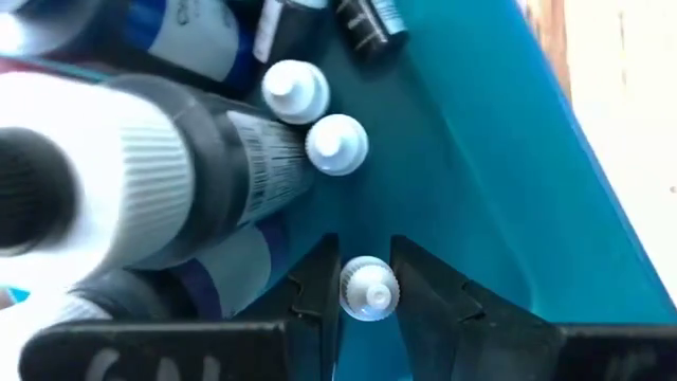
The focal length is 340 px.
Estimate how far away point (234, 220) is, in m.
0.07
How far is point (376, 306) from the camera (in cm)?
8.9
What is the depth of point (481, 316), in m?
0.06
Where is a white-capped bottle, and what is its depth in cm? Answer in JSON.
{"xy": [336, 141], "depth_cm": 9.3}
